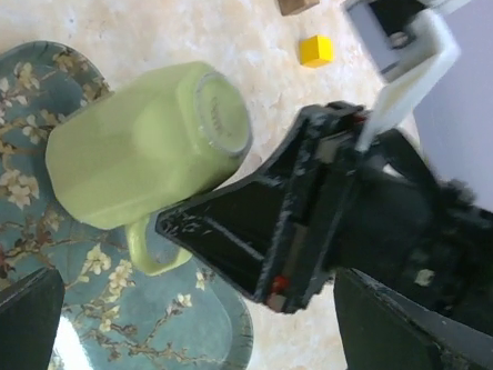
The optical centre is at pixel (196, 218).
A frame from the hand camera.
Report the 3D vector pointing from the gripper's fingertips to the light green mug. Axes: x right, y down, z forward. Units: cm.
Answer:
(-2.5, -5.6, 10.3)
